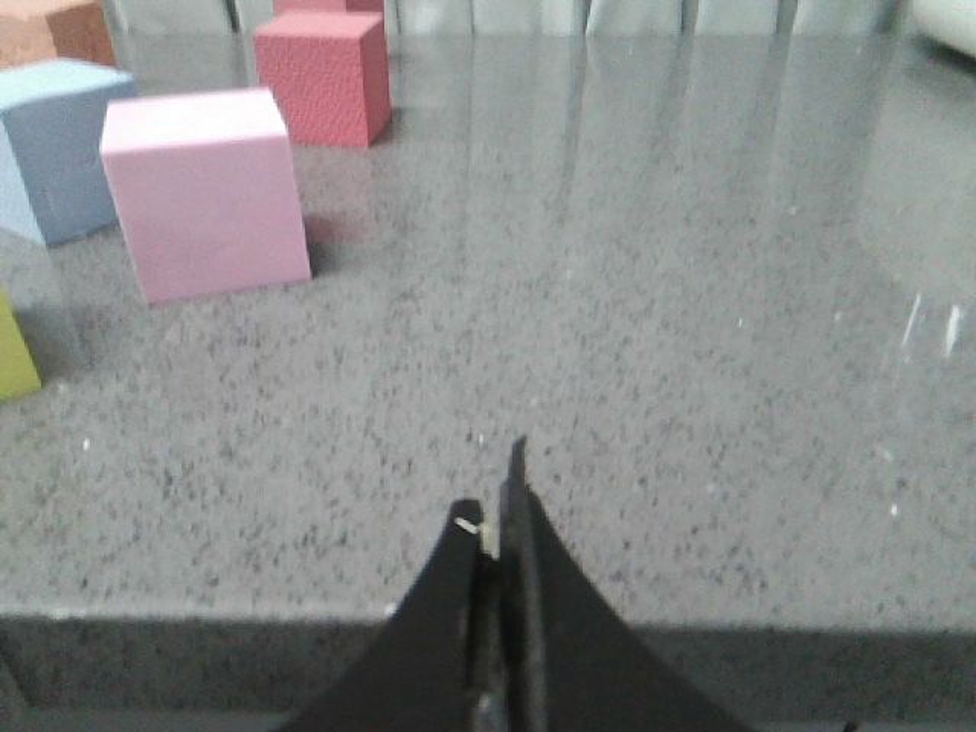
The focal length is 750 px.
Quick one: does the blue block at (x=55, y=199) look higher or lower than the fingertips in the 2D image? Higher
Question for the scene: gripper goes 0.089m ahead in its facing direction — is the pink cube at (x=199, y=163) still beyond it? Yes
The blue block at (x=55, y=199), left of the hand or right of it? left
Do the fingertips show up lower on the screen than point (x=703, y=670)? No
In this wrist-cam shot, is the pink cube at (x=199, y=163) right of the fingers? No
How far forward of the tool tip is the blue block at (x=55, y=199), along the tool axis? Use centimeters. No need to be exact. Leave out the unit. 23
